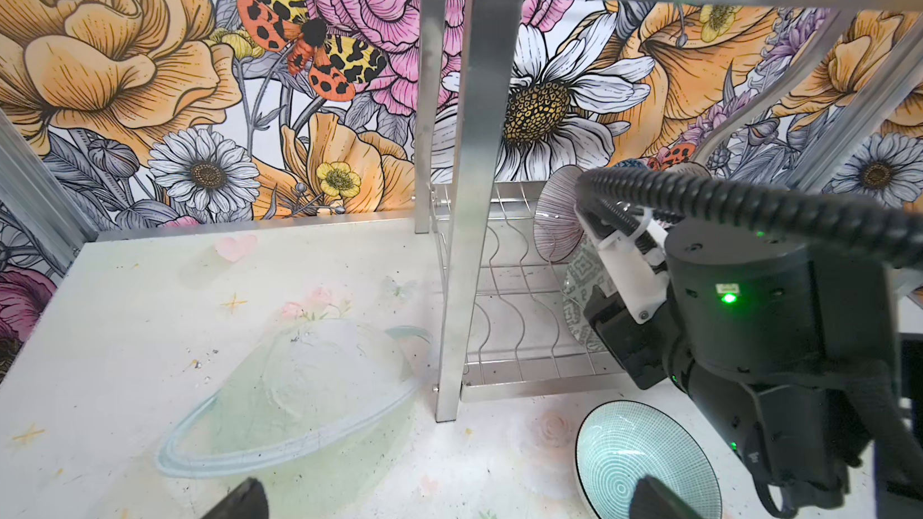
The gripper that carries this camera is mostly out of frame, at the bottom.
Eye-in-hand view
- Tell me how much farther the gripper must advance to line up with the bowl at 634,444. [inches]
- Estimated 7.4 in.
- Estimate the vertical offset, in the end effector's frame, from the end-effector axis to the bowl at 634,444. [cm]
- It's 18.8 cm down in the gripper's frame.
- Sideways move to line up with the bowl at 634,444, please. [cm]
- 17.2 cm to the right, roughly.
